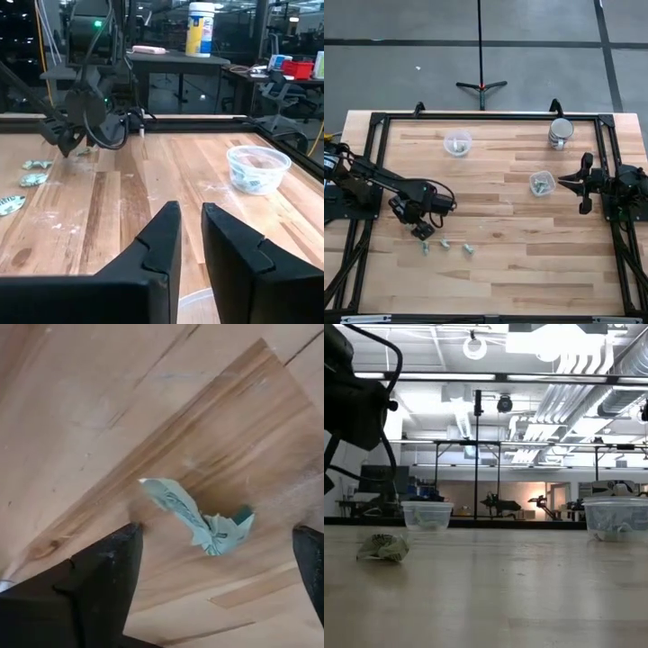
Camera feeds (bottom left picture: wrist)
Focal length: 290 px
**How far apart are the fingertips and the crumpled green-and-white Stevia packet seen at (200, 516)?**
0.017 metres

